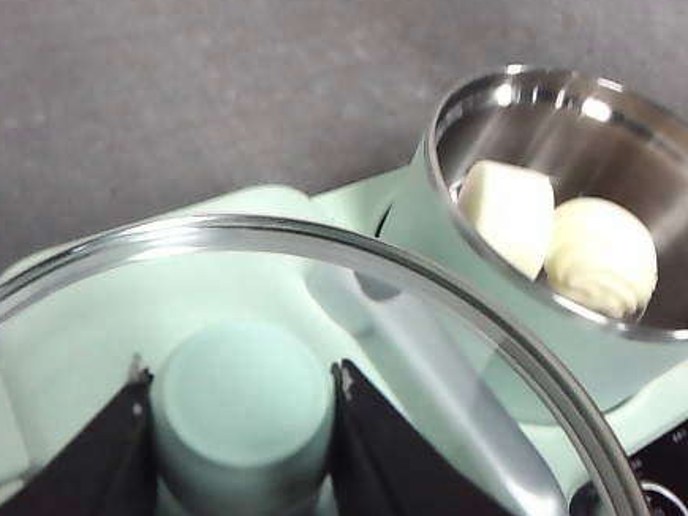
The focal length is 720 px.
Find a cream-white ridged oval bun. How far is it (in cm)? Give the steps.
Location: (603, 255)
Edges: (549, 246), (656, 267)
Span in the image = sqrt((656 - 549)**2 + (267 - 246)**2) = 109 px
Actual span ~ 4.8 cm
Depth = focal length * actual span / span in the image = 720 * 4.8 / 109 = 31.7 cm
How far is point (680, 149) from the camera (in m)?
0.367
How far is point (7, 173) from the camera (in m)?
0.452
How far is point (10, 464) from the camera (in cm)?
25.4
